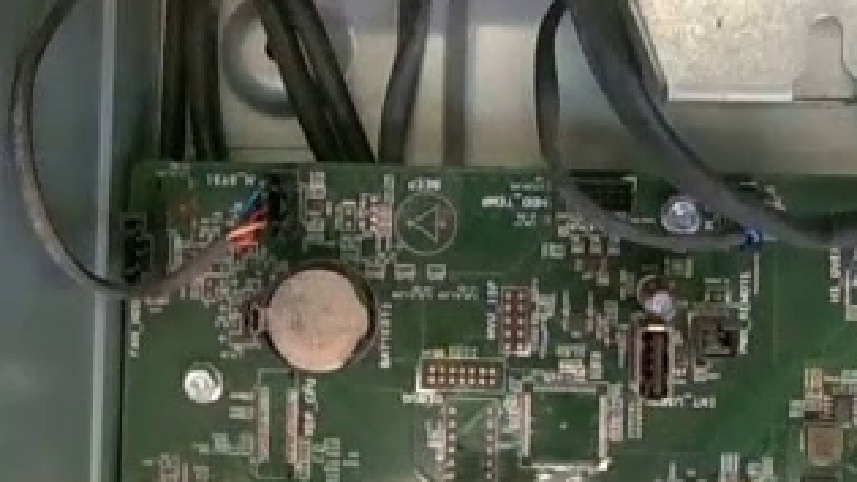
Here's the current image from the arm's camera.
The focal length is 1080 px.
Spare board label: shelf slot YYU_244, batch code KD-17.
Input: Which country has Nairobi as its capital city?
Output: Nairobi is the capital of Kenya.
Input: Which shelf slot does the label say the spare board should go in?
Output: Shelf slot YYU_244
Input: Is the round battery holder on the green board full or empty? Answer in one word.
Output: Full
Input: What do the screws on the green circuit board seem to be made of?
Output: The screws seem to be made of shiny metal.
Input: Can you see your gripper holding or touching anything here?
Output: No, no gripper is in view.
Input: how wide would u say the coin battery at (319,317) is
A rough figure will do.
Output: 0.02 metres.
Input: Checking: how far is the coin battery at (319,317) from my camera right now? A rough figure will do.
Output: 0.21 metres.
